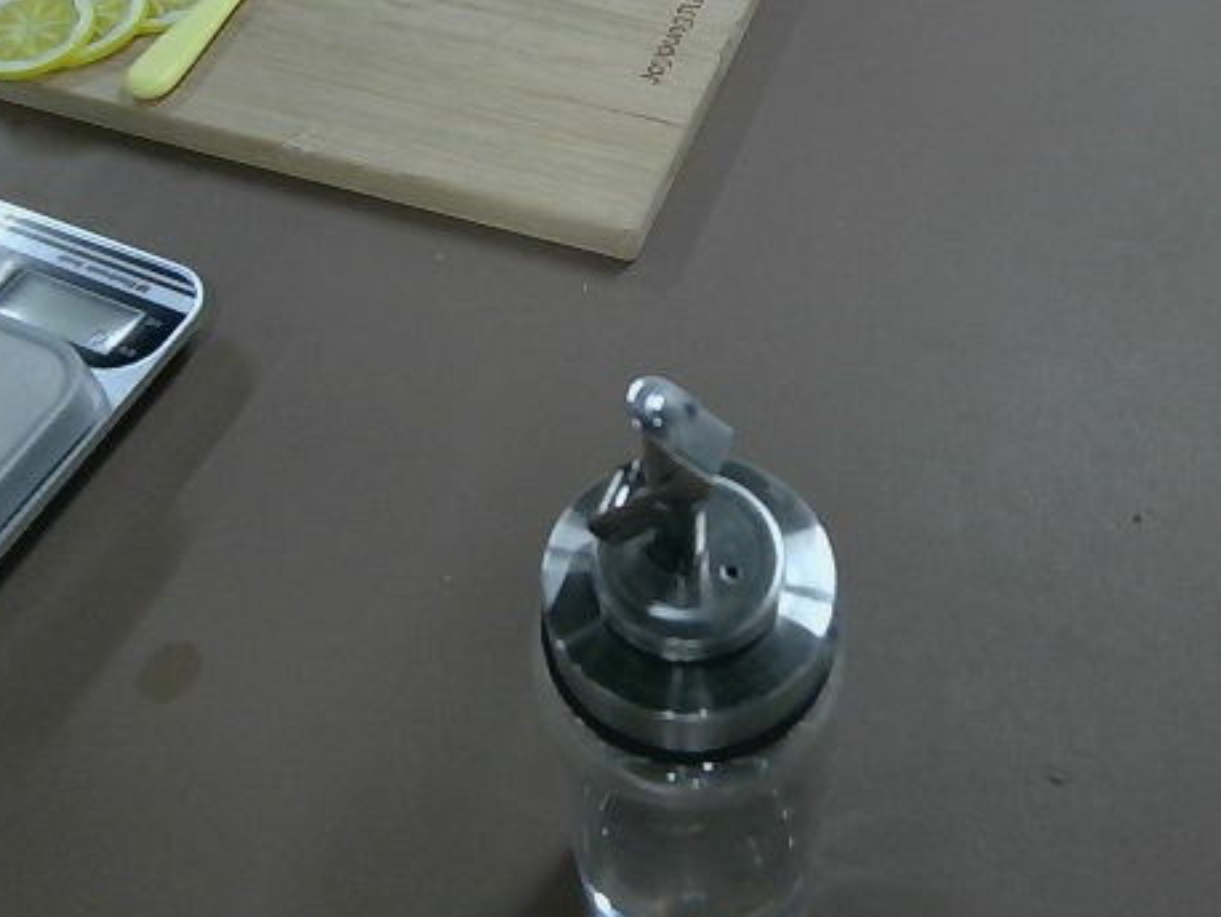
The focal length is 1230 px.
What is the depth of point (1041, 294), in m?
0.466
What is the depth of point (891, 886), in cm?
33.3
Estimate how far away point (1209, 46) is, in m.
0.557
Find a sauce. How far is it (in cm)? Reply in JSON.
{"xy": [683, 865], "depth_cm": 23.9}
